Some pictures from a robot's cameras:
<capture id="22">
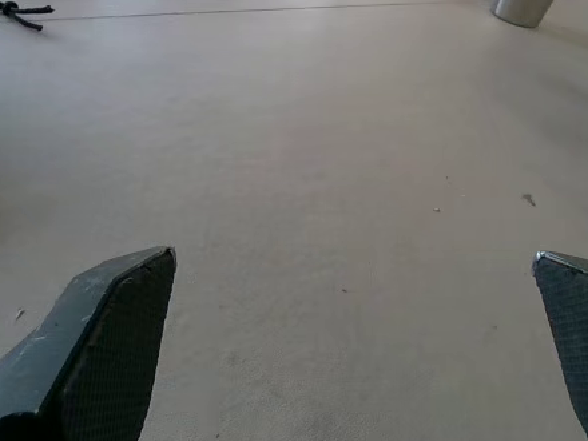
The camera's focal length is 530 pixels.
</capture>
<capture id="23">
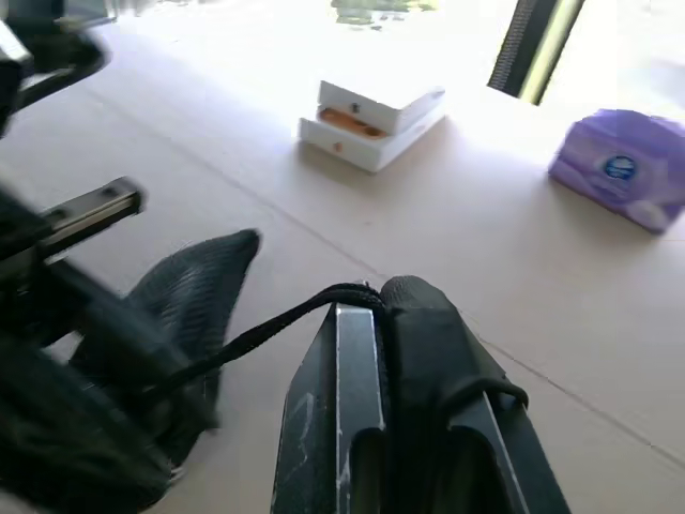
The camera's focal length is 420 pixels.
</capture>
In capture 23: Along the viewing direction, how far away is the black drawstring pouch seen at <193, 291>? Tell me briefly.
19.1 cm.
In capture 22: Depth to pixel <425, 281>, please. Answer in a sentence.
It's 21.1 cm away.
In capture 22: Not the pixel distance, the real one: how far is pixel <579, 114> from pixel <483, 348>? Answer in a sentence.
My estimate is 24.6 cm.
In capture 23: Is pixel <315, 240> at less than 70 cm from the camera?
yep
